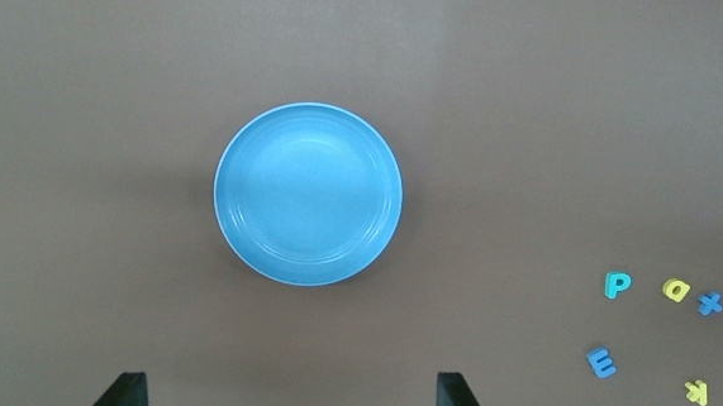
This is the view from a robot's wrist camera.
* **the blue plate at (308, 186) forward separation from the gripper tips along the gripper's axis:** 37 cm
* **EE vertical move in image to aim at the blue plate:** Up
